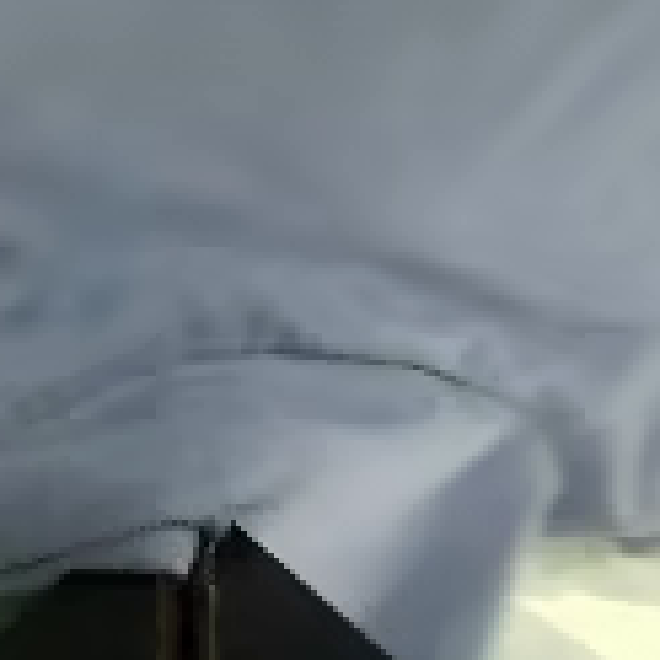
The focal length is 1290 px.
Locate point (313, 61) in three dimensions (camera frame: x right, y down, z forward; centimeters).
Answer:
(-0.3, -4.1, 19.7)

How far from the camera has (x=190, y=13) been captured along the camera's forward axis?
0.588 feet

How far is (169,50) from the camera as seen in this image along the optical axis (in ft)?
0.593

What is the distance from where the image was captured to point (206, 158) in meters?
0.194

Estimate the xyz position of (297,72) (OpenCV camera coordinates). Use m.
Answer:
(-0.005, -0.039, 0.196)

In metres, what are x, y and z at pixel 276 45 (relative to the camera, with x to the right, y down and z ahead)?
(-0.008, -0.042, 0.191)

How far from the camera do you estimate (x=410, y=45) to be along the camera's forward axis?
0.209 metres

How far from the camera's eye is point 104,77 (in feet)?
0.578

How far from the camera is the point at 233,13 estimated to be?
0.184 meters

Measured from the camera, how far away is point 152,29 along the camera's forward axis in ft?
0.581

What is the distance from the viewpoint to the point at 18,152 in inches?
6.77

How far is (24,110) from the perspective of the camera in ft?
0.556
